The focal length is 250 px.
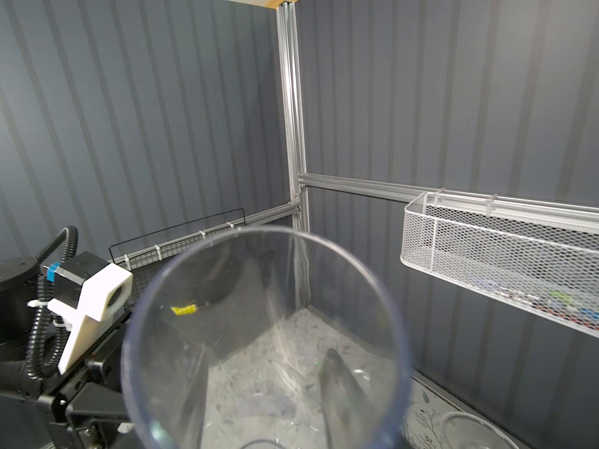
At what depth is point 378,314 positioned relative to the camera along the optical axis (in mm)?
78

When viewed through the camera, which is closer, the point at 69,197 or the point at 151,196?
the point at 69,197

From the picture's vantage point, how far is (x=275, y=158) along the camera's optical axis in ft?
2.714

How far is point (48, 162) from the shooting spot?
1.479 ft

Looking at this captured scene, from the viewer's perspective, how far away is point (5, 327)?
0.182 m

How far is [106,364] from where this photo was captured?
0.194 meters

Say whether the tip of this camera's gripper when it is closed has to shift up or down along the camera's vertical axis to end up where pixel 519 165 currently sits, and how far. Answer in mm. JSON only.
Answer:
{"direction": "up", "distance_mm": 142}

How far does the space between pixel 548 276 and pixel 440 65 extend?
1.236ft

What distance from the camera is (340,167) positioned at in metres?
0.765

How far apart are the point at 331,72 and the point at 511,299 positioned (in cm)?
60.8

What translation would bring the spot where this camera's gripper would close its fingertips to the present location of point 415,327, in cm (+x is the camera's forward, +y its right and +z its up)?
(63.1, 31.6, -20.9)

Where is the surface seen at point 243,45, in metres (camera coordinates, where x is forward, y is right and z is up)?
(0.679, -0.160, 0.470)

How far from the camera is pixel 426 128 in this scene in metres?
0.564

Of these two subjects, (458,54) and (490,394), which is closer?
(458,54)

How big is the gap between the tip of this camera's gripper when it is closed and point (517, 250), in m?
0.476

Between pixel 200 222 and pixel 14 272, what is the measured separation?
507mm

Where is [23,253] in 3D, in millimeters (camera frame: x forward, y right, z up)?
(452, -576, -58)

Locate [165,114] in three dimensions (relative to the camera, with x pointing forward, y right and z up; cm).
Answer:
(58.0, -33.4, 25.7)

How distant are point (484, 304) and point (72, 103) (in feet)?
3.091

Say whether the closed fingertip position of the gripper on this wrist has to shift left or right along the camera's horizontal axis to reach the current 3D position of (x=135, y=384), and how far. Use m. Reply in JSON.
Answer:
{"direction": "left", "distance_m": 0.023}

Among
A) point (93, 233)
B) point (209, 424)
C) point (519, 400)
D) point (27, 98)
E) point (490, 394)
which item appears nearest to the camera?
point (209, 424)

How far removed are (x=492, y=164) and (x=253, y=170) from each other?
567 mm

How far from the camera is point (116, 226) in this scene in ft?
1.821

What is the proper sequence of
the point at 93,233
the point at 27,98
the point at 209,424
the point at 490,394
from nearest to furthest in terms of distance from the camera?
the point at 209,424, the point at 27,98, the point at 93,233, the point at 490,394

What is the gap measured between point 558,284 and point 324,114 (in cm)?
59.3

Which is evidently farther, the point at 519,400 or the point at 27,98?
the point at 519,400

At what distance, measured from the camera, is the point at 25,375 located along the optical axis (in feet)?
0.624
